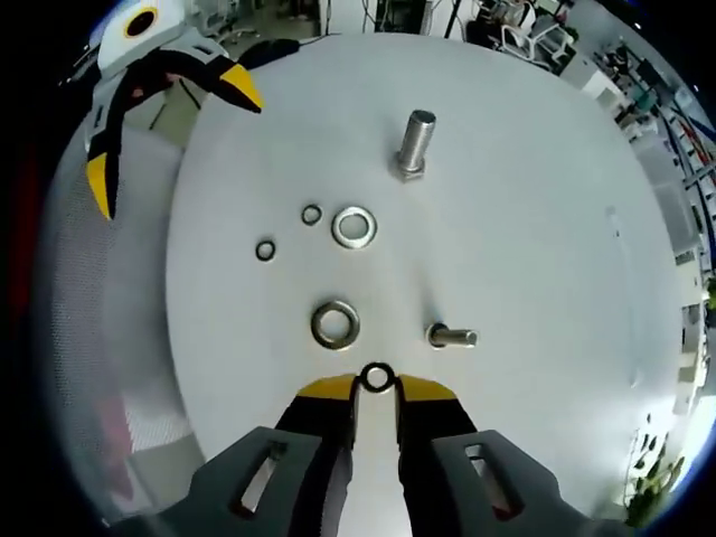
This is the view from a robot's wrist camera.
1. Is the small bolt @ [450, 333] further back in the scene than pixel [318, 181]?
No
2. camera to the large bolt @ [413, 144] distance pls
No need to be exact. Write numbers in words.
Sixteen centimetres
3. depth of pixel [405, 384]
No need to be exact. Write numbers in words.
Ten centimetres
